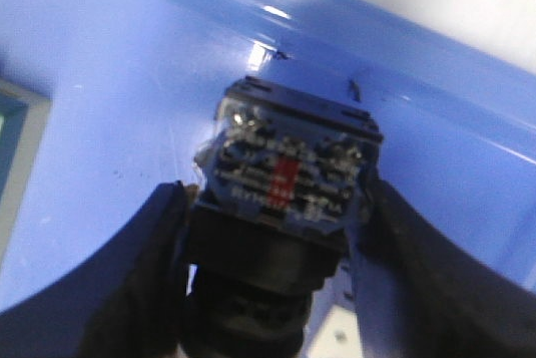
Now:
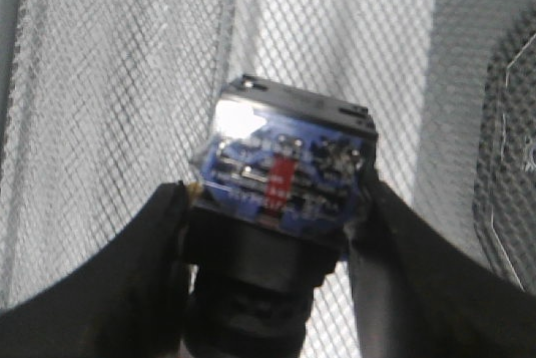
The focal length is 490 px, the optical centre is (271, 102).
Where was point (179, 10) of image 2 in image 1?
out of view
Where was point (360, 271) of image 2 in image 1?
on the gripper
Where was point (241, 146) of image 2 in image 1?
moved
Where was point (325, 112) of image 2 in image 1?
moved
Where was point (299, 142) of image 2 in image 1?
moved
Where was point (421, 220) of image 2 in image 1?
on the gripper
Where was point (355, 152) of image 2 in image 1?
moved
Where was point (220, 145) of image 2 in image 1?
moved
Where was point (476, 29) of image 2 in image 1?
out of view
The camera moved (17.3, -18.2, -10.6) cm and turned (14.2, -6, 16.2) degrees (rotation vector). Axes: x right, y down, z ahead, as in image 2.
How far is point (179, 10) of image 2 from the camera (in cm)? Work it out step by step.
In image 1: out of view, so can't triangulate
Depth by eye ~ 26.1 cm
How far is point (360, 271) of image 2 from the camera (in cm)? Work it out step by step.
In image 1: it moves with the camera, so can't triangulate
Depth by eye ~ 10.5 cm
